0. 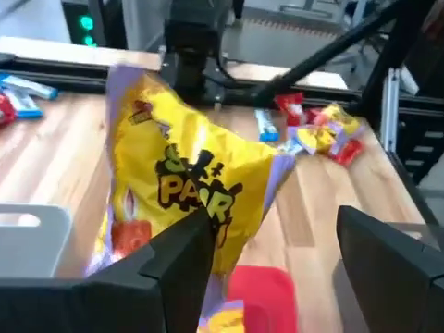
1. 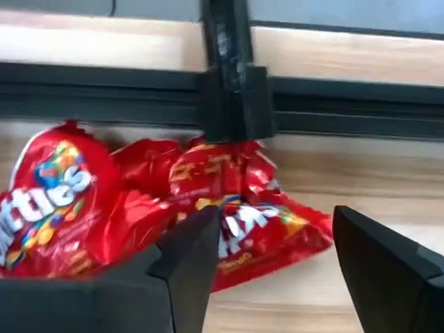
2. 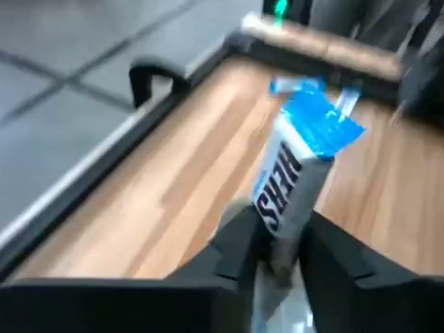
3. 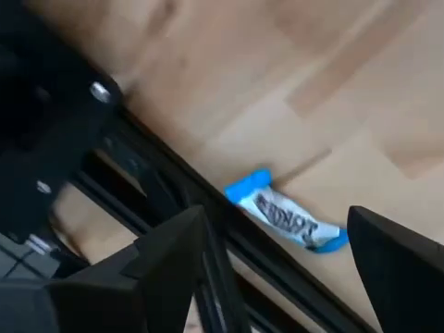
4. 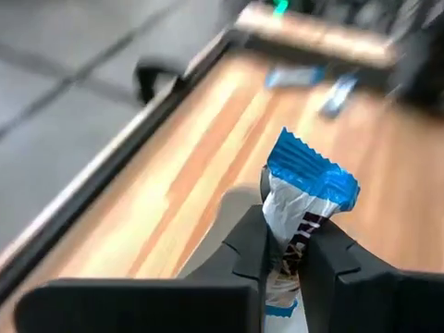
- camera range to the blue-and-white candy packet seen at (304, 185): 80 mm
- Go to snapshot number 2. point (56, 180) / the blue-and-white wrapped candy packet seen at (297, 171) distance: 1582 mm
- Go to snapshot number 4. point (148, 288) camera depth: 36 mm
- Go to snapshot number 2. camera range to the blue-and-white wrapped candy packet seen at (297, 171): 75 mm
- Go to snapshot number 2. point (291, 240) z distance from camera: 87 mm
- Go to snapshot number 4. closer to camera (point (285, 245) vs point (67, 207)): point (285, 245)
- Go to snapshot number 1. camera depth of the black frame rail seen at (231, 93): 98 mm
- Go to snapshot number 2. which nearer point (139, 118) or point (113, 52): point (139, 118)
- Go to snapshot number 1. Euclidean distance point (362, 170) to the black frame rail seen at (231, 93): 64 mm
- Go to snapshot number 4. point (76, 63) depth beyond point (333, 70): 1597 mm
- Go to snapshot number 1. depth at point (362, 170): 120 mm
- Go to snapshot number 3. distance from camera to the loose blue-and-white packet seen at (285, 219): 198 mm
